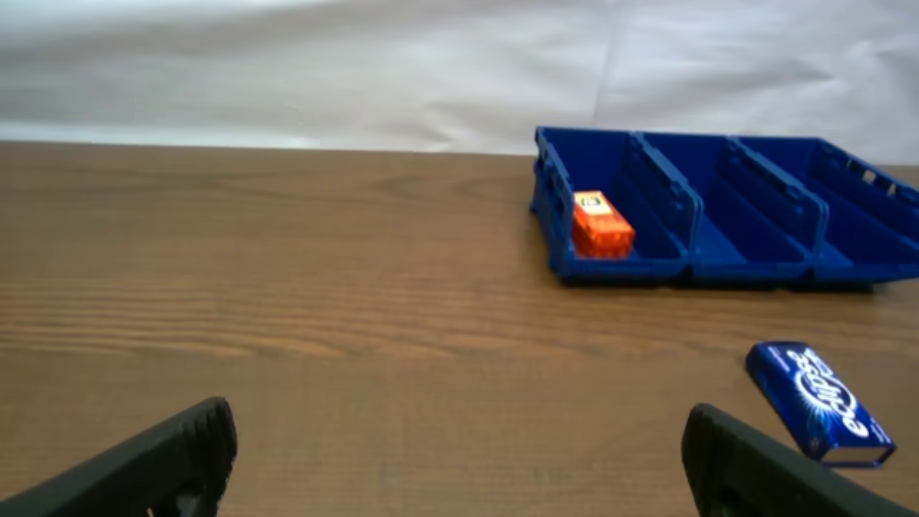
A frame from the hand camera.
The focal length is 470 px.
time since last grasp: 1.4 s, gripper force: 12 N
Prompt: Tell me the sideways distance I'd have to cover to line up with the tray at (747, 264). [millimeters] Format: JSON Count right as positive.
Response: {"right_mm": 220}

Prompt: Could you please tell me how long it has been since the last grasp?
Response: It has been 1.4 s since the last grasp.

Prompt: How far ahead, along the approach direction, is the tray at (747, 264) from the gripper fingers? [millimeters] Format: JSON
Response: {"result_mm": 272}

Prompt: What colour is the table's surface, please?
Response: The table's surface is brown.

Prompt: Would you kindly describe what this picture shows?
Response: Two dark gripper fingers reach over a wooden table that holds a divided blue container with a small orange package inside it and a blue and white pack lying nearby, with a white sheet behind.

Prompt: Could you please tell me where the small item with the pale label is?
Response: In the left compartment of the bin

